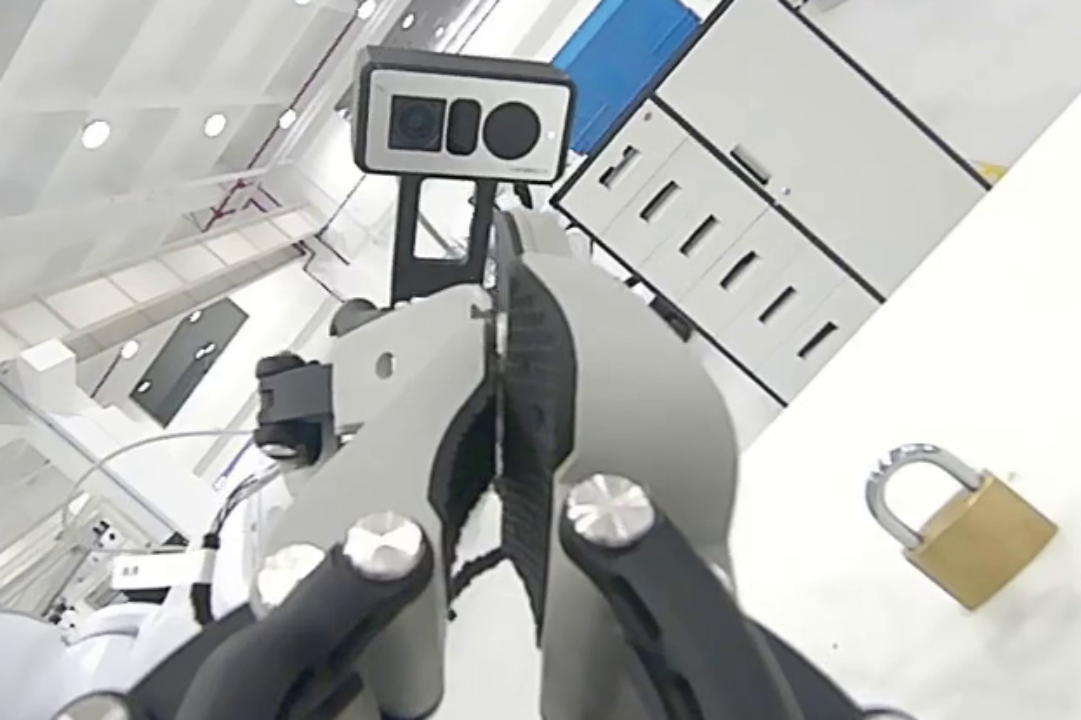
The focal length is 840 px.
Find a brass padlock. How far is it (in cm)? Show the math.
Position in the image: (979, 541)
Endpoints: (914, 563), (988, 473)
Apparent span = √((988 − 914)² + (563 − 473)²) = 117 px
True span ≈ 4.1 cm
Depth = focal length × true span / apparent span = 840 × 4.1 / 117 = 29.4 cm
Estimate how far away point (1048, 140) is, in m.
0.486
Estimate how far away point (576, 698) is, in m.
0.092
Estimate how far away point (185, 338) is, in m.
5.798
